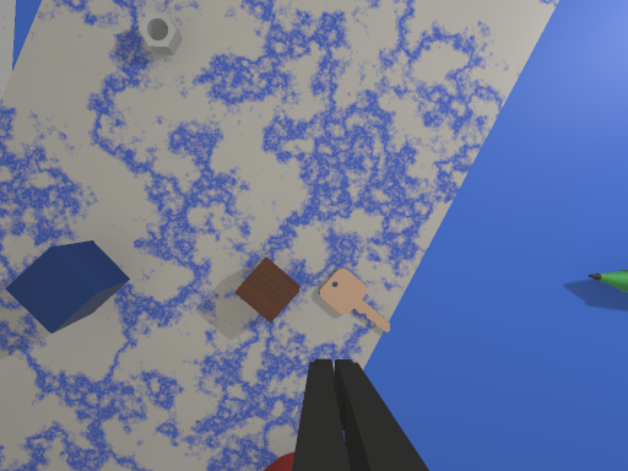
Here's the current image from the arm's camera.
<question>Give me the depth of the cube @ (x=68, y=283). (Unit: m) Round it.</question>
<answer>About 0.18 metres from the camera.</answer>
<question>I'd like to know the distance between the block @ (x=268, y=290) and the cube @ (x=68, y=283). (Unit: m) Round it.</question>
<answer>Around 0.11 metres, point to point.</answer>
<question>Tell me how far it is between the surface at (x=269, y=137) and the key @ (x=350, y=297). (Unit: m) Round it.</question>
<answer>roughly 0.12 metres</answer>
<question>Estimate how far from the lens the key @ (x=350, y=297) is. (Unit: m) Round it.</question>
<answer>Depth: 0.21 metres.</answer>
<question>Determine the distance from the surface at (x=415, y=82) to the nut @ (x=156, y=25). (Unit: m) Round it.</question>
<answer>roughly 0.16 metres</answer>
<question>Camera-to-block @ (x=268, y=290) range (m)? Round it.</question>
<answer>The block @ (x=268, y=290) sits about 0.20 metres away.</answer>
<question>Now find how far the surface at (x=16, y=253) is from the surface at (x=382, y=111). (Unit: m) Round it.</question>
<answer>I'd say 0.26 metres.</answer>
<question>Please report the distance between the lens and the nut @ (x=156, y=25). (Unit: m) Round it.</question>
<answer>Its depth is about 0.19 metres.</answer>
